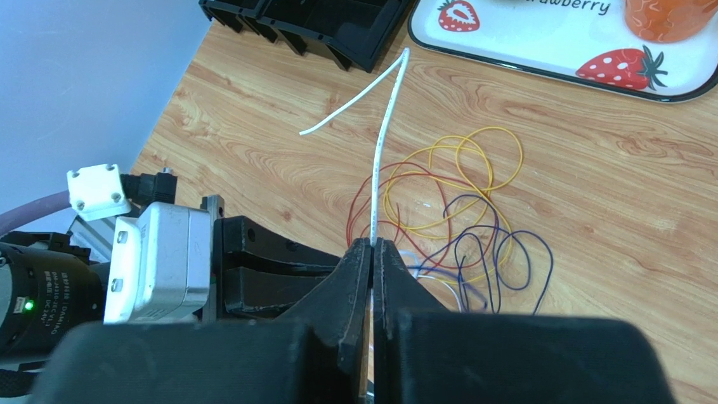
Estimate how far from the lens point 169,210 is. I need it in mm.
I'd say 172 mm.
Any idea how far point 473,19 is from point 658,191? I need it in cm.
Around 29.9 cm.
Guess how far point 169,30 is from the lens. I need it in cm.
Around 72.5 cm.
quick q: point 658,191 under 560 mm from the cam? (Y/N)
Y.
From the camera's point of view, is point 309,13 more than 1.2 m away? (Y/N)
N.
